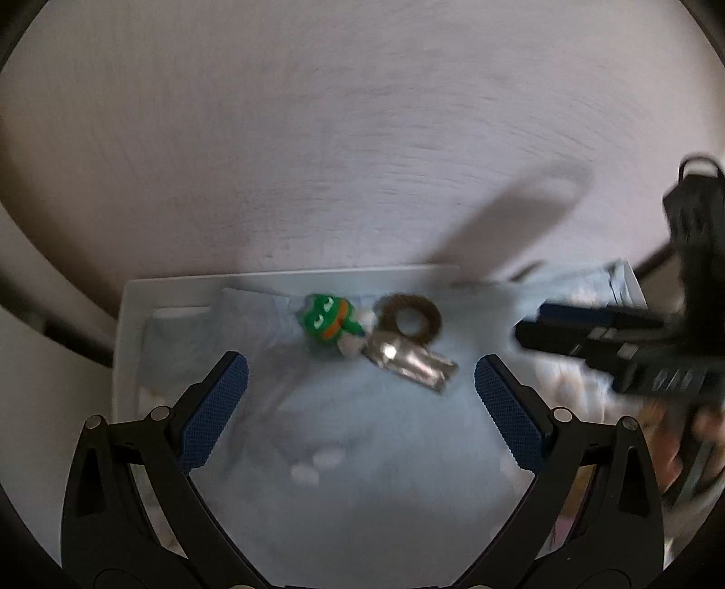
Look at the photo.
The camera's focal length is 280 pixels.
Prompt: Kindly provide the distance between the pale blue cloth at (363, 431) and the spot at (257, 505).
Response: around 9.5 cm

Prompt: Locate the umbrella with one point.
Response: not in the image

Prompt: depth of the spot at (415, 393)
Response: around 19.4 cm

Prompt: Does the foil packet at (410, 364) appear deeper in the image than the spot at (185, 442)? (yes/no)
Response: yes

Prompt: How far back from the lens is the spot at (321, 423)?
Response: around 17.0 cm

